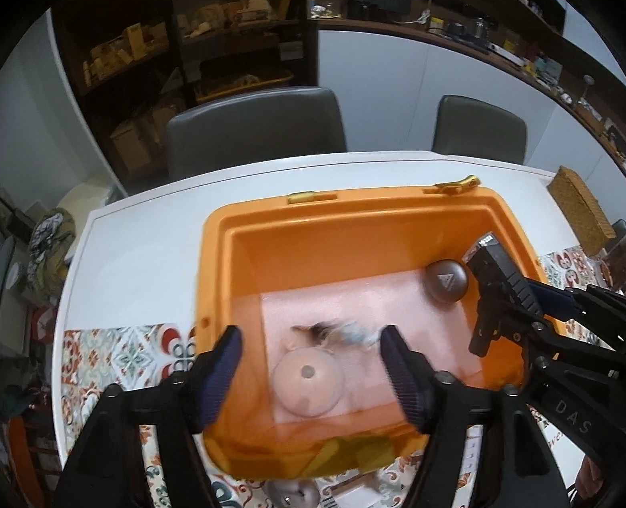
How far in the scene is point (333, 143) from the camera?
495 mm

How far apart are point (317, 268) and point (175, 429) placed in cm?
22.2

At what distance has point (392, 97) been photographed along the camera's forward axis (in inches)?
28.67

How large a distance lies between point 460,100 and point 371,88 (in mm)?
369

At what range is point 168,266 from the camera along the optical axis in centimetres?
33.2

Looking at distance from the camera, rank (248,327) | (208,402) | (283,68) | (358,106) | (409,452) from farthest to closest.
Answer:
(283,68) > (358,106) > (248,327) > (409,452) > (208,402)

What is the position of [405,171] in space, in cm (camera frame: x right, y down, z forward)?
(18.2, -16.5, 44.5)

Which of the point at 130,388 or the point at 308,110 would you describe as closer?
the point at 130,388

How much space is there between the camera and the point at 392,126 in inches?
32.88

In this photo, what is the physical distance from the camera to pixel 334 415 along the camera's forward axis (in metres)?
0.221

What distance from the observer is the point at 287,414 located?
21.8cm

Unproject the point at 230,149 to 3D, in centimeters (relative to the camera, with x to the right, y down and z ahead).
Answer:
(-16.9, -21.8, 45.4)

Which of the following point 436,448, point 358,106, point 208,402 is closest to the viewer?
point 436,448

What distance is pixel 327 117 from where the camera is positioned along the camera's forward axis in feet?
1.505

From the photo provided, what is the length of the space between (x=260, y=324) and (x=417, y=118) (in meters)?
0.968

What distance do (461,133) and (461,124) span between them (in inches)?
0.91

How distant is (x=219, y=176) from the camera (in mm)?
437

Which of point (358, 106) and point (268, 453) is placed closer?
point (268, 453)

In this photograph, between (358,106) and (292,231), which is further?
(358,106)

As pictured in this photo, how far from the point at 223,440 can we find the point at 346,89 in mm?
887

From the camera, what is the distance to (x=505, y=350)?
0.193 meters

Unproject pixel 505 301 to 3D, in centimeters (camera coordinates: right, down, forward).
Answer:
(11.2, 2.6, 10.9)

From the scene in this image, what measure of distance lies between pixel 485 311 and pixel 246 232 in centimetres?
18.6
